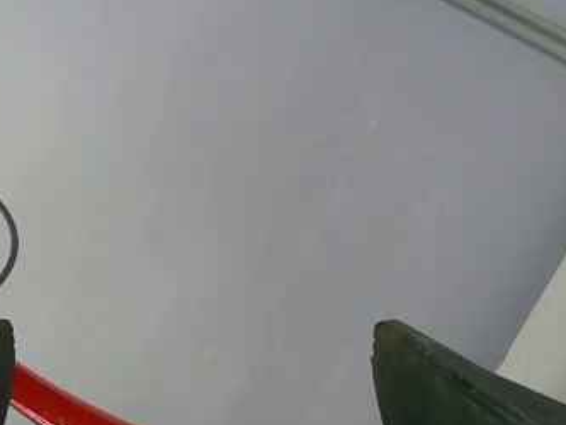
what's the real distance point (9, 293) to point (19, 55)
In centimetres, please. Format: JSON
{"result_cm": 32.7}
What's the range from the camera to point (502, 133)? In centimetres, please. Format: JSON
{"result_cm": 90.0}
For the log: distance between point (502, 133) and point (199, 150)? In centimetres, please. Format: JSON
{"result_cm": 39.0}
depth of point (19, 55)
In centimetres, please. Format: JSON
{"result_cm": 87.9}
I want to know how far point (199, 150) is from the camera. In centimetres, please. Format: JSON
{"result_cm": 88.8}
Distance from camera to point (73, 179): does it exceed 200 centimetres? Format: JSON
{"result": false}
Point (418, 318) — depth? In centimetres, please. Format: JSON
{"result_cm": 89.9}
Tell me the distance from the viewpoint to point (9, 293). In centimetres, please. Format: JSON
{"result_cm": 88.1}
